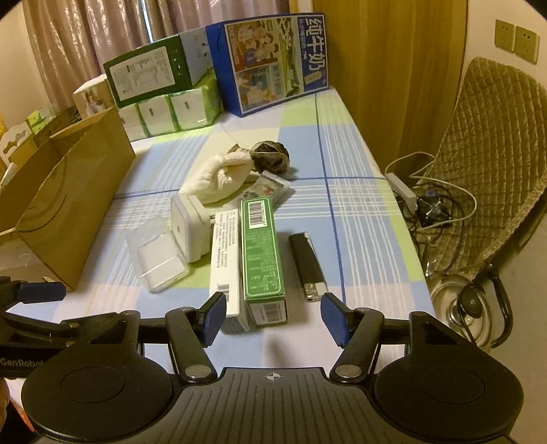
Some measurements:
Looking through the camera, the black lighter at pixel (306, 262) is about 0.258 meters away.
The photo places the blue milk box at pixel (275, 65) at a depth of 0.481 meters.
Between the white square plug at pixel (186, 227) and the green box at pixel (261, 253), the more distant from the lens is the white square plug.
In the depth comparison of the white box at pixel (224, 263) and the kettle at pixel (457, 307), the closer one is the white box.
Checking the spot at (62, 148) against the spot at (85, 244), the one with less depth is the spot at (85, 244).
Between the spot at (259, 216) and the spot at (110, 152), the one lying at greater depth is the spot at (110, 152).
